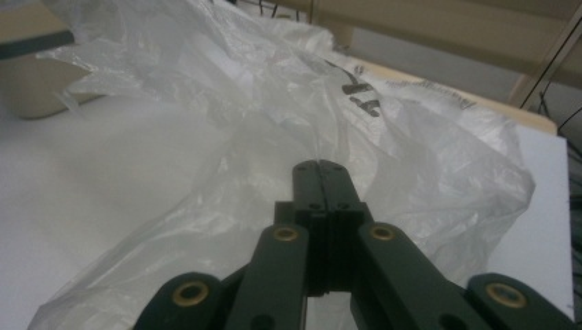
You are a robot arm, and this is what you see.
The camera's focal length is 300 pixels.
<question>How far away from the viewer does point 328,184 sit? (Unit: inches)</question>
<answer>about 3.7 in</answer>
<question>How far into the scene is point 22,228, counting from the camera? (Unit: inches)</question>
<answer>about 9.4 in</answer>
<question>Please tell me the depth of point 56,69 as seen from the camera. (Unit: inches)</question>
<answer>about 13.0 in</answer>
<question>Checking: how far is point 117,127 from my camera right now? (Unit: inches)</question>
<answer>about 13.4 in</answer>
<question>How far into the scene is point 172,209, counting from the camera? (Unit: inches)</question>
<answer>about 10.1 in</answer>
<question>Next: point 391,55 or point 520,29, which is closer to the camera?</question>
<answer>point 520,29</answer>
